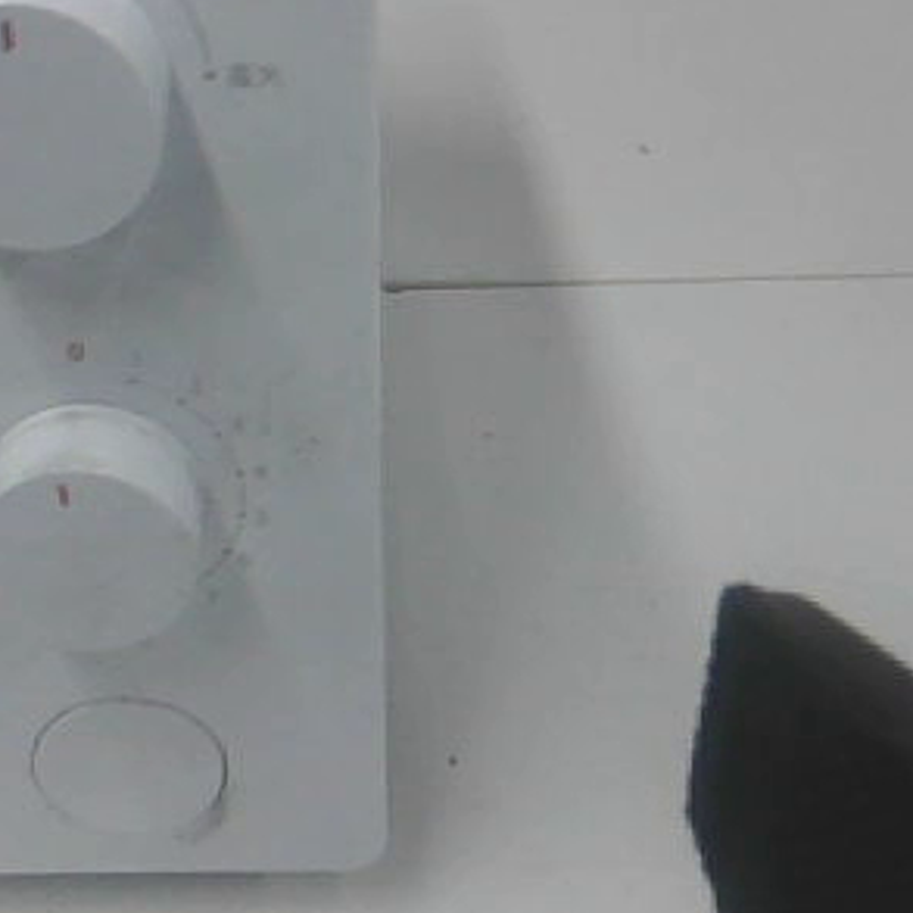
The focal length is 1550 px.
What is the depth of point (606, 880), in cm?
31.5
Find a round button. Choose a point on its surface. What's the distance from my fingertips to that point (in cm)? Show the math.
Where the fingertips would meet: at (249, 705), depth ~ 12.0 cm
Round button: at (126, 764), depth ~ 28.3 cm
Forward = object depth - fingertip depth = 28.3 - 12.0 = 16.3 cm
Right of the fingertips ~ -2.2 cm
Down from the fingertips ~ 5.3 cm
Distance = sqrt(forward**2 + right**2 + down**2) = sqrt(16.3**2 + (-2.2)**2 + 5.3**2) = 17.3 cm
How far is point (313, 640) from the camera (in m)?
0.268
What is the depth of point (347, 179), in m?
0.224
